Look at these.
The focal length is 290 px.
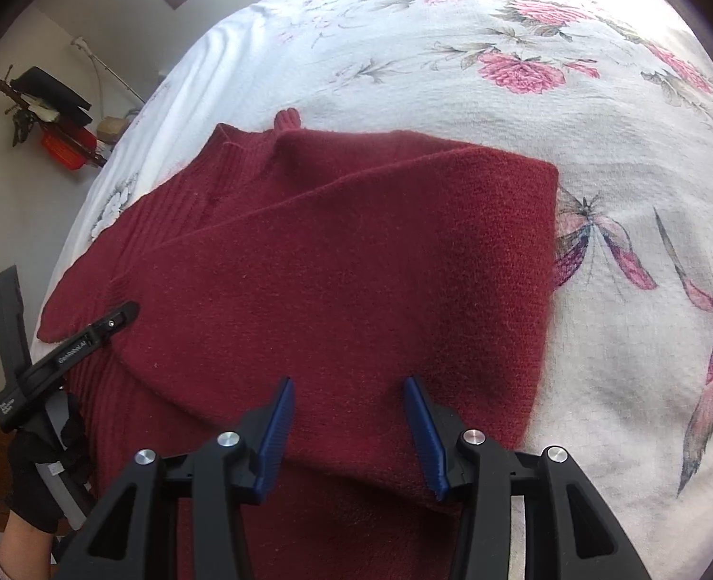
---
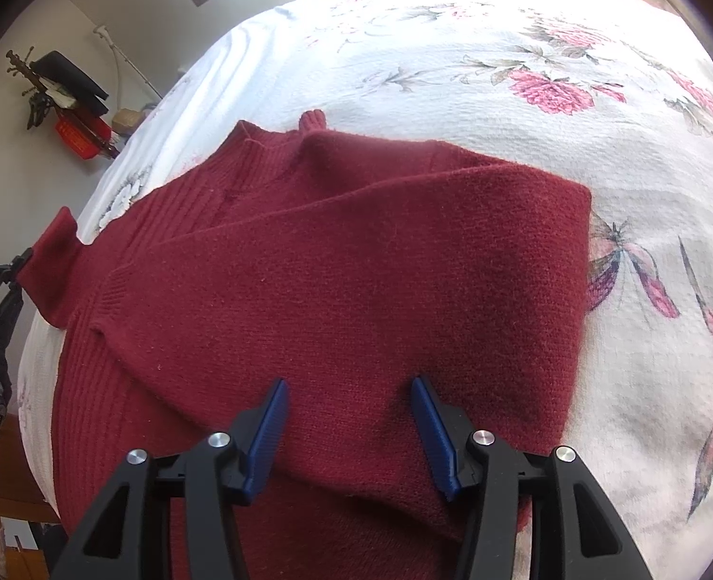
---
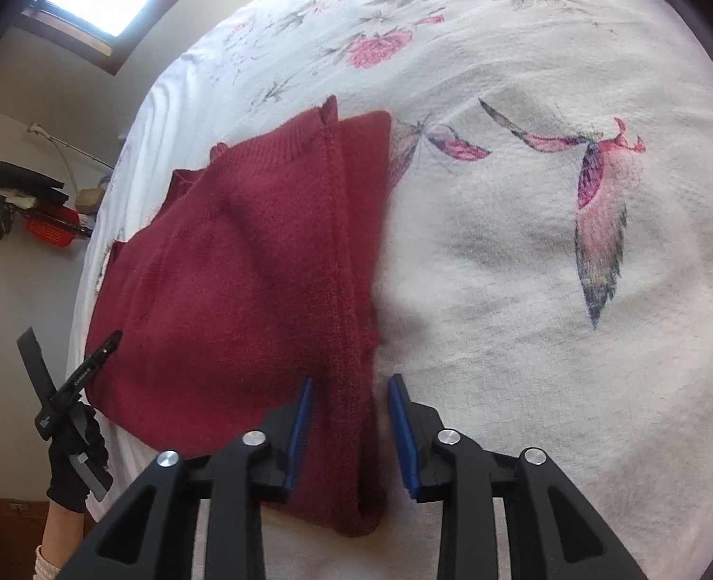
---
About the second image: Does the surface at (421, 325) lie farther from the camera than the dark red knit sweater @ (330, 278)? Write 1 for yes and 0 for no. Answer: 0
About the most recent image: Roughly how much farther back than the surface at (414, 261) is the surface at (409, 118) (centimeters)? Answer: 3.0cm
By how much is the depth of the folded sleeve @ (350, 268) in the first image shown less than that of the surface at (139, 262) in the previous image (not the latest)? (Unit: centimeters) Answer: 7.6cm
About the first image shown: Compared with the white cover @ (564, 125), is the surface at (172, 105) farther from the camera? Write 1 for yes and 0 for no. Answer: 1
